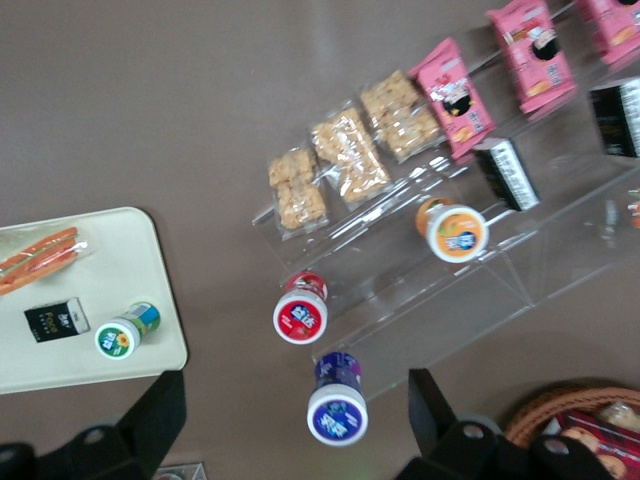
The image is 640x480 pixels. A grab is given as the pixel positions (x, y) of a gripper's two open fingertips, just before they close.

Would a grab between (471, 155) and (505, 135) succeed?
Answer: Yes

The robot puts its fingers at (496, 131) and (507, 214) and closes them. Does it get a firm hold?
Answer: Yes

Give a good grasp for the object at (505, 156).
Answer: [[464, 177], [540, 168]]

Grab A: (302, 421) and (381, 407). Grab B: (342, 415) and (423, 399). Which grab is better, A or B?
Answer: A

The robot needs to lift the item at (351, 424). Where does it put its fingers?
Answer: [[298, 398], [377, 402]]

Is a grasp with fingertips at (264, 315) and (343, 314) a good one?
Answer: Yes

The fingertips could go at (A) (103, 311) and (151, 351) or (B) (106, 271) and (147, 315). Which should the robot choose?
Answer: A

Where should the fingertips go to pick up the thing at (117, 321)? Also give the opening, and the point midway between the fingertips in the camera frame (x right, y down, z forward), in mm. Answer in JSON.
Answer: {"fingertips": [[107, 312], [144, 350]], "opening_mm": 74, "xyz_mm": [-278, 128, 537]}

